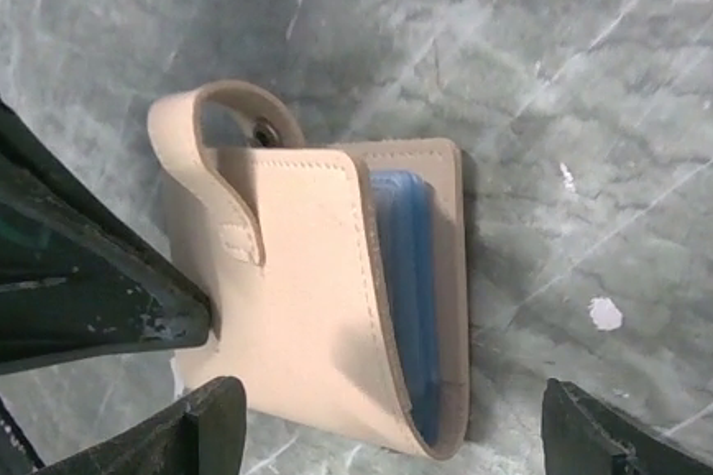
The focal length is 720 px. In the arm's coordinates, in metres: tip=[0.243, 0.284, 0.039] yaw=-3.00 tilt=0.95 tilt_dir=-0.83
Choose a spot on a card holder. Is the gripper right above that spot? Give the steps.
Card holder: at (275, 214)
Going straight down, the gripper lands at: (472, 370)
Gap right in the image ≈ -0.036 m
Gap up in the image ≈ 0.037 m
Image right, in the arm's axes = (cos(yaw), sin(yaw)) = (cos(-3.00), sin(-3.00)) = (-0.990, -0.141)
Image up, in the arm's axes = (-sin(yaw), cos(yaw)) = (0.141, -0.990)
Move = gap right × image right + gap up × image up = -0.036 × (-0.990, -0.141) + 0.037 × (0.141, -0.990) = (0.041, -0.032) m
Goal = tip + move = (0.243, 0.284) + (0.041, -0.032) = (0.284, 0.252) m
Distance to move = √(0.041² + (-0.032)²) = 0.052 m
Lined up (within 0.02 m)? 0.052 ≥ 0.02, so no
